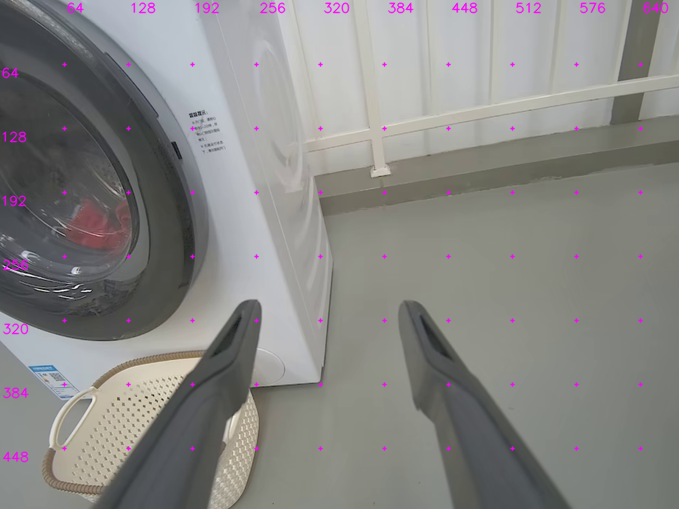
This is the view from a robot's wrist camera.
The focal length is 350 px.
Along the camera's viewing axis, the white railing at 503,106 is 126.2 cm out.
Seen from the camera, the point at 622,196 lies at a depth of 102.8 cm.
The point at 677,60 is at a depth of 115.6 cm.
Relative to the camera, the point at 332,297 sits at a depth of 87.2 cm.
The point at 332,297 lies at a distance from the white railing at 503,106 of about 93.7 cm.
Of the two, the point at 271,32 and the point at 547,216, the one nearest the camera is the point at 271,32.
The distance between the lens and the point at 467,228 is 104.4 cm.
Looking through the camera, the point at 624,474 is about 43.0 cm away.
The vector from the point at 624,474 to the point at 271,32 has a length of 83.5 cm.
